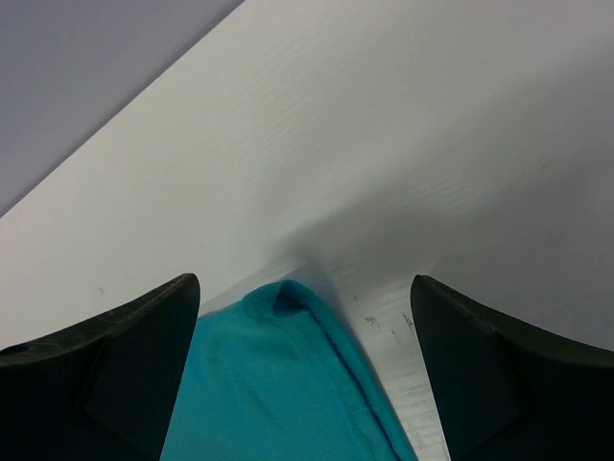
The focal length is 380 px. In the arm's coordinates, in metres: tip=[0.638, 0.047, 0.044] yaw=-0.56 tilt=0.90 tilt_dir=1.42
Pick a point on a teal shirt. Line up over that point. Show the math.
Teal shirt: pixel (279, 385)
Going straight down, the gripper lands at: (327, 265)
Offset right in the image ≈ -0.025 m
Offset up in the image ≈ -0.063 m
Image right, in the arm's axes = (cos(yaw), sin(yaw)) = (cos(-0.56), sin(-0.56)) = (0.847, -0.531)
Image up, in the arm's axes = (-sin(yaw), cos(yaw)) = (0.531, 0.847)
Move = offset right × image right + offset up × image up = -0.025 × (0.847, -0.531) + (-0.063) × (0.531, 0.847) = (-0.055, -0.040) m
New position = tip + move = (0.638, 0.047) + (-0.055, -0.040) = (0.583, 0.007) m
Distance to move = √((-0.055)² + (-0.040)²) = 0.068 m
Lined up before the move (within 0.02 m)? 0.068 ≥ 0.02, so no
